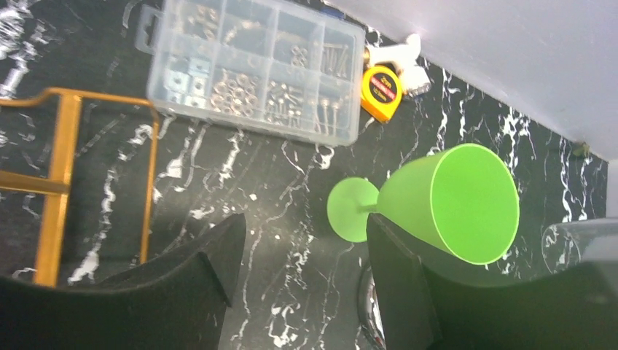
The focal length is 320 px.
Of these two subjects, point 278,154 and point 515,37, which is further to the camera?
point 515,37

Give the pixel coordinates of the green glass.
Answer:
(444, 204)

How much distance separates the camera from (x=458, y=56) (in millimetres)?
424

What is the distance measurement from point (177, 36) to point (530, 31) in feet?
1.26

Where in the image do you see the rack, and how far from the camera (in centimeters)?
(58, 182), 21.9 centimeters

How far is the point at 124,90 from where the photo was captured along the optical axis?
294mm

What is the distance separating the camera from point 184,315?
8.4cm

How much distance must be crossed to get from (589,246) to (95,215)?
2.238 feet

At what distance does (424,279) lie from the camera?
0.253 ft

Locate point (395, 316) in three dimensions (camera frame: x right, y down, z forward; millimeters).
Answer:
(27, 44, 100)

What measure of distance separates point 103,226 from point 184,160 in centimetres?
9.0

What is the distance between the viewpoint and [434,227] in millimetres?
196

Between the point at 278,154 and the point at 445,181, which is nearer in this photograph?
the point at 445,181

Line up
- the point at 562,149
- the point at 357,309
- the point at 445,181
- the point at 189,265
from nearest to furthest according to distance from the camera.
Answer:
1. the point at 189,265
2. the point at 445,181
3. the point at 357,309
4. the point at 562,149

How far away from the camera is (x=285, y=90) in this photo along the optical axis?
31.2 centimetres

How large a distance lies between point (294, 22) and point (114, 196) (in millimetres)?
243

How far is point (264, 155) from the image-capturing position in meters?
0.34

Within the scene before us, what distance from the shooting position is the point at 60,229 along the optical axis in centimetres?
22.5

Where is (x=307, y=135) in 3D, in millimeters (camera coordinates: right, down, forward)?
(-2, -43, 319)
